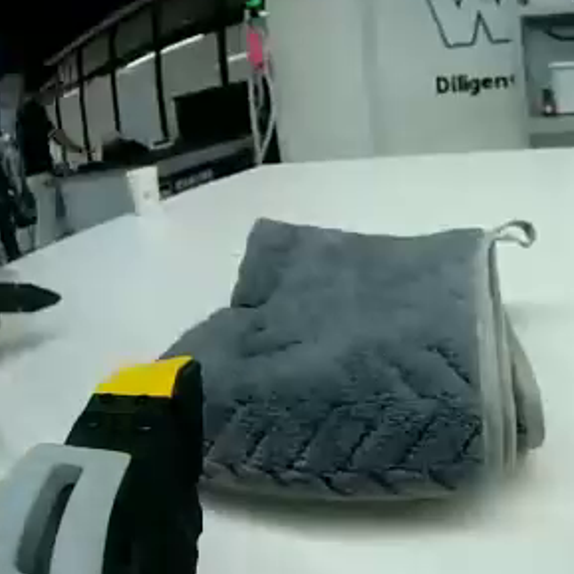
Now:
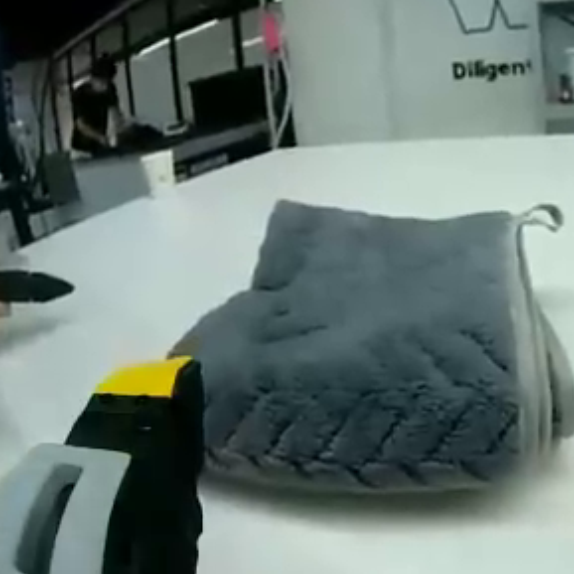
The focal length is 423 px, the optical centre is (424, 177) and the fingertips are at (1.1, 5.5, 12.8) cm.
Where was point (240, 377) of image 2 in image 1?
[219, 391]
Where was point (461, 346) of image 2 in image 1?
[427, 360]
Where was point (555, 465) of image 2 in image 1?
[523, 475]
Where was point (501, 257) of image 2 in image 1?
[471, 273]
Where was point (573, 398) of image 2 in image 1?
[538, 410]
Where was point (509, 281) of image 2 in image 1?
[477, 296]
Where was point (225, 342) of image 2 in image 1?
[207, 356]
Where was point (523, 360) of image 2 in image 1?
[486, 373]
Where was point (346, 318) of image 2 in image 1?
[320, 334]
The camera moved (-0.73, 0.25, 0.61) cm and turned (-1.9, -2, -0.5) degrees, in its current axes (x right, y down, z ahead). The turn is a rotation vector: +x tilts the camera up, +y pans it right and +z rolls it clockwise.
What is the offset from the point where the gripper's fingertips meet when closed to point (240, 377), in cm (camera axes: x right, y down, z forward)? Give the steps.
Same point in image 1: (219, 391)
Lens distortion: too large to triangulate
Estimated depth ≈ 13.8 cm
Right of the camera ≈ -7.1 cm
Down from the camera ≈ 7.7 cm
From the fingertips = (right, down, depth) - fingertips = (-7.1, 7.7, 13.8) - (1.1, 5.5, 12.8) = (-8.2, 2.2, 1.0) cm
Would the fingertips close on that exact spot? no
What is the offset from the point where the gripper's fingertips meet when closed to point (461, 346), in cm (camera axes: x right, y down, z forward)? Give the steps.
Same point in image 1: (427, 360)
Lens distortion: too large to triangulate
Estimated depth ≈ 14.3 cm
Right of the camera ≈ 1.3 cm
Down from the camera ≈ 6.1 cm
From the fingertips = (right, down, depth) - fingertips = (1.3, 6.1, 14.3) - (1.1, 5.5, 12.8) = (0.2, 0.6, 1.5) cm
Would the fingertips close on that exact spot? no
